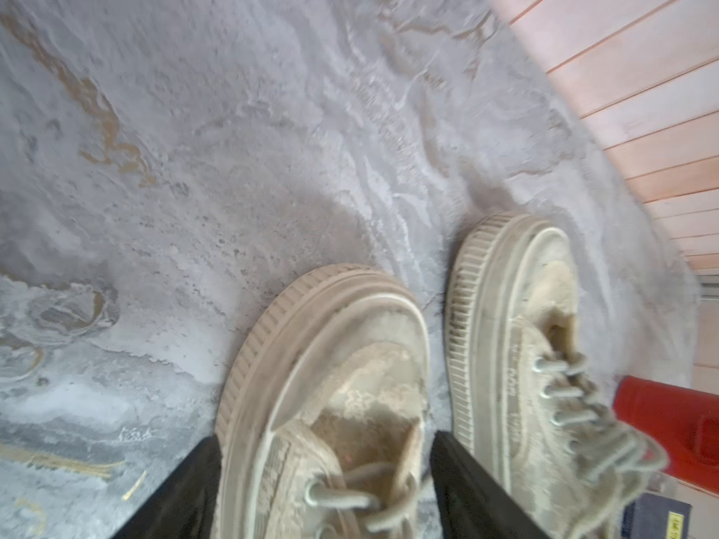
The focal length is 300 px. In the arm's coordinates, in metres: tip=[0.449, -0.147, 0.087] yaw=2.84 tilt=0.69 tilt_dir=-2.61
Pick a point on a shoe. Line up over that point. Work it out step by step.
Shoe: pixel (323, 407)
Where the gripper would land: (297, 418)
Error right in the image: about 0.012 m
Error up in the image: about 0.001 m
Image right, in the arm's axes = (cos(yaw), sin(yaw)) = (cos(2.84), sin(2.84)) = (-0.955, 0.297)
Image up, in the arm's axes = (-sin(yaw), cos(yaw)) = (-0.297, -0.955)
Move = error right * image right + error up * image up = 0.012 * (-0.955, 0.297) + 0.001 * (-0.297, -0.955) = (-0.012, 0.003) m
New position = tip + move = (0.449, -0.147) + (-0.012, 0.003) = (0.437, -0.144) m
Length of the move = sqrt((-0.012)^2 + 0.003^2) = 0.012 m
Lined up already (within 0.02 m)? 0.012 < 0.02, so yes
